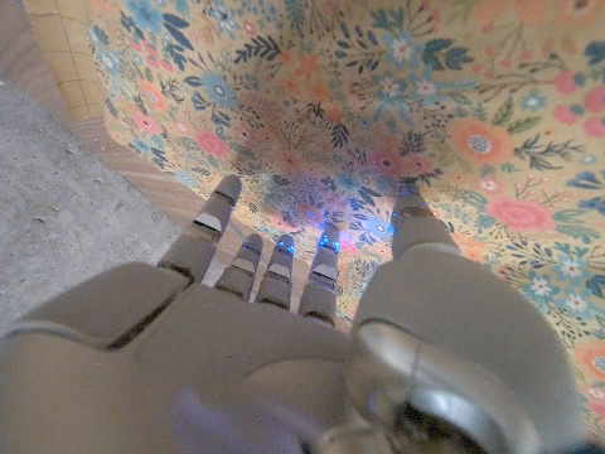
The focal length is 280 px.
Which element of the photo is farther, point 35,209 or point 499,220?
point 35,209

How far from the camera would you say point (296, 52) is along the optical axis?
10.6 centimetres

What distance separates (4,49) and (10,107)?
10.1 centimetres

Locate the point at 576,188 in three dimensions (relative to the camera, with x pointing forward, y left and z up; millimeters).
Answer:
(95, -91, 12)

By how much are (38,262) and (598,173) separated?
1.805ft

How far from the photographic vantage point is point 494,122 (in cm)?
9.3

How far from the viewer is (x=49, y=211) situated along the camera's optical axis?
38.6 centimetres

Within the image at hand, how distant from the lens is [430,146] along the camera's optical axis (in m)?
0.109

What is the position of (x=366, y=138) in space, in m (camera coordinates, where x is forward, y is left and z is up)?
(0.119, -0.027, 0.034)

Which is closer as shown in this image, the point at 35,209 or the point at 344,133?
the point at 344,133

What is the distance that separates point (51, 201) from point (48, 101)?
0.412 ft

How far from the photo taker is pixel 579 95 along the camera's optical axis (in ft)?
0.257

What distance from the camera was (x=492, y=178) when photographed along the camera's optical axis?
0.344 ft

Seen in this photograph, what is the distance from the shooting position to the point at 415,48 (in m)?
0.088

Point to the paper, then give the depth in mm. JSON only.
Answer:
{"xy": [494, 150], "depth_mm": 98}

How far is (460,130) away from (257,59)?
81mm

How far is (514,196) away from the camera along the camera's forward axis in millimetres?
106

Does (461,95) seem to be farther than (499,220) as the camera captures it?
No
